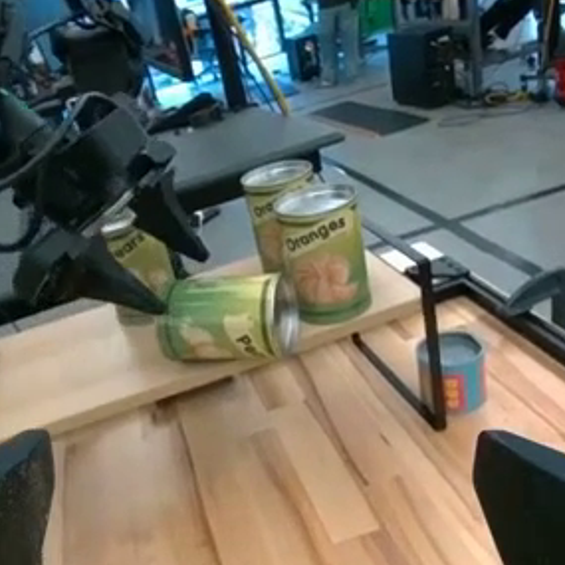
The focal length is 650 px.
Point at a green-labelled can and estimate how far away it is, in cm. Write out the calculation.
Pixel: (228, 320)
Edge pixels: (159, 321), (295, 314)
Span in the image = √((295 - 159)² + (321 - 314)²) = 136 px
Physical span ≈ 11.0 cm
Depth = focal length · physical span / span in the image = 650 · 11.0 / 136 = 52.6 cm
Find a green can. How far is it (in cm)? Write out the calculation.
Pixel: (318, 211)
Edge pixels: (312, 186), (333, 321)
Span in the image = √((333 - 312)² + (321 - 186)²) = 137 px
Physical span ≈ 11.3 cm
Depth = focal length · physical span / span in the image = 650 · 11.3 / 137 = 53.6 cm
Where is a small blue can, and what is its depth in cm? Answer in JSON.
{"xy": [462, 349], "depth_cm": 61.6}
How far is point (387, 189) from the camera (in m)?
3.670
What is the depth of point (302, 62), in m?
5.751
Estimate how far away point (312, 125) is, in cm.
118.4
